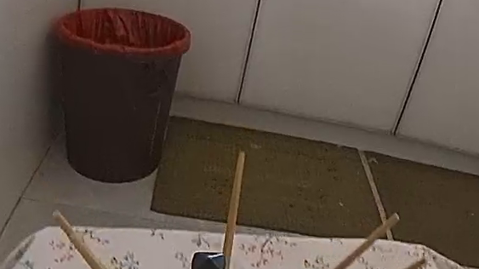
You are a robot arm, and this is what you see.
### Sweeping your eyes across from the right edge, would the brown bin @ x=117, y=58 be seen after or before the midpoint?
after

### If you ran np.flipud on the photo, which side would the brown bin @ x=117, y=58 appear on, right or left?
left

